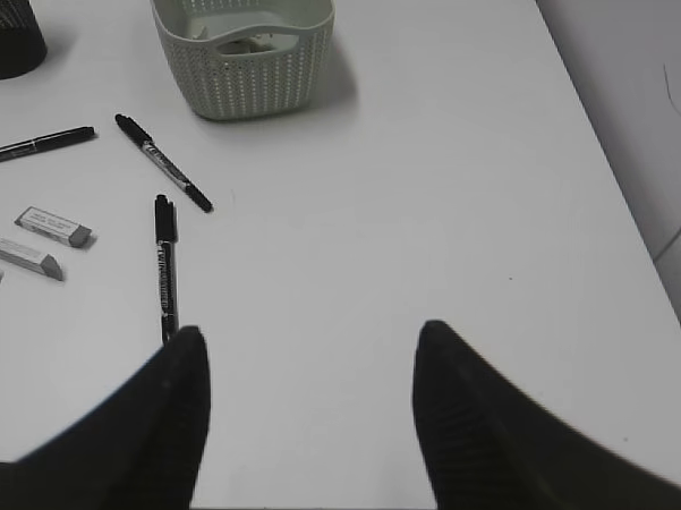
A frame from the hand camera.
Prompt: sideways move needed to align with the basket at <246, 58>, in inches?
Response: 1.9 inches to the left.

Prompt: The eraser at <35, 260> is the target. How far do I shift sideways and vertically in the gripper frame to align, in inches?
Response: 7.6 inches to the left and 3.8 inches down.

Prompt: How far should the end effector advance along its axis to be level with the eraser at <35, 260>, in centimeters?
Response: 26.3 centimeters.

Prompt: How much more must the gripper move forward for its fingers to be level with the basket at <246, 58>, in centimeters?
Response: 37.6 centimeters.

